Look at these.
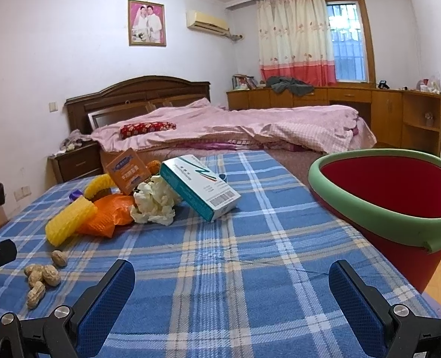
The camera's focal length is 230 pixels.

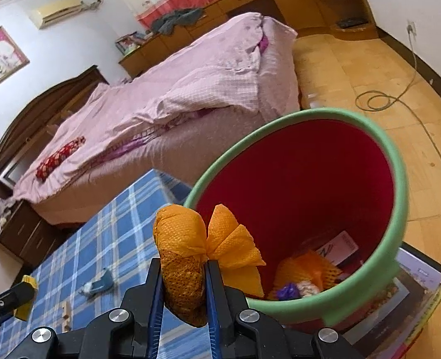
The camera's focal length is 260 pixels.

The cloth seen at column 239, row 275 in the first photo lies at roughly 16.3 cm from the camera.
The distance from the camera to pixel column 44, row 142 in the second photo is 203.4 cm.
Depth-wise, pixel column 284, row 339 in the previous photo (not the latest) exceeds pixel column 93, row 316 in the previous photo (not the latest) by 3.8 cm.
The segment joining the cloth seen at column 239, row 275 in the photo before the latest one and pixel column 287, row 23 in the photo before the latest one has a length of 391.0 cm.
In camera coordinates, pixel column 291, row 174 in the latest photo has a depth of 36.1 cm.
